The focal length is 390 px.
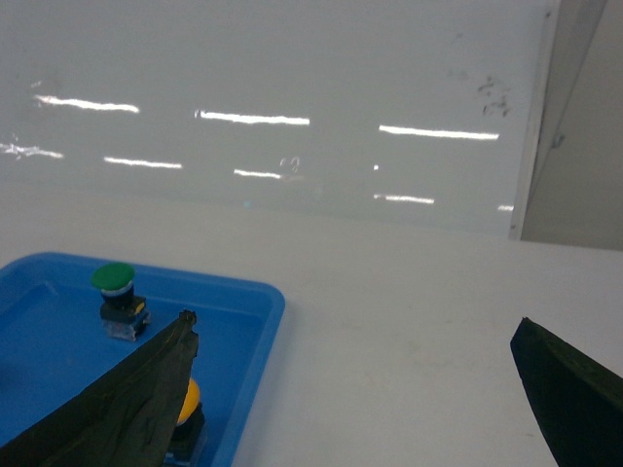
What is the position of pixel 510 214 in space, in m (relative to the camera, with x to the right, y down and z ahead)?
(0.302, -0.048, 0.615)

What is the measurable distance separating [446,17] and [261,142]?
331 mm

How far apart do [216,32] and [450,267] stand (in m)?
0.494

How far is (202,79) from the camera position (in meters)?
0.616

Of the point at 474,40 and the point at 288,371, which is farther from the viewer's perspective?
the point at 474,40

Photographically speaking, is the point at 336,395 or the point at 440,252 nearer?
the point at 336,395

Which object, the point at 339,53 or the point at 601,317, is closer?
the point at 601,317

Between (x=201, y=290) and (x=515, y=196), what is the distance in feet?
1.597

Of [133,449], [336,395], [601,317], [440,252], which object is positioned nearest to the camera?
[133,449]

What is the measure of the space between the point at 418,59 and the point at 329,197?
0.810 feet

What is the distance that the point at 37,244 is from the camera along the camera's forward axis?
53.7 centimetres

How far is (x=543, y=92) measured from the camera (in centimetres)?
57.8

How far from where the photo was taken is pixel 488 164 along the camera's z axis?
23.84 inches

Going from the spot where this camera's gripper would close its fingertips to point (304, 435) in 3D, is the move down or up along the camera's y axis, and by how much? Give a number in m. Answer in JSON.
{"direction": "down", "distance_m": 0.136}

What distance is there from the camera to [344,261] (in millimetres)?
535

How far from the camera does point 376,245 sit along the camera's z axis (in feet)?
1.879

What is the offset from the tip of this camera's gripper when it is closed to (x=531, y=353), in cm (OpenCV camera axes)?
(4.1, 0.3, -0.9)

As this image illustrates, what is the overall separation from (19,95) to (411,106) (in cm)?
64.8

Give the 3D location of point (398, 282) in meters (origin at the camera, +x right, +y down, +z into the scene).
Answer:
(0.102, 0.049, 0.502)

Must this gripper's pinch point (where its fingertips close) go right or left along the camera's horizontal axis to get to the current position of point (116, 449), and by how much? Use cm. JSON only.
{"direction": "left", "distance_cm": 4.5}

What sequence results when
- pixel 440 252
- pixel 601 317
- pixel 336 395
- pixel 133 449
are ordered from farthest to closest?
pixel 440 252
pixel 601 317
pixel 336 395
pixel 133 449

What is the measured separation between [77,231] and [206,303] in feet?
0.903

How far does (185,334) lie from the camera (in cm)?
9.2

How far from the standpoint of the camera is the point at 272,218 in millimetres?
622

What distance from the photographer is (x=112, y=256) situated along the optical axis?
0.518 meters

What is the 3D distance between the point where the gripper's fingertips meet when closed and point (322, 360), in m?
0.307

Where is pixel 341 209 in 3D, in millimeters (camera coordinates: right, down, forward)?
(37, -57, 637)
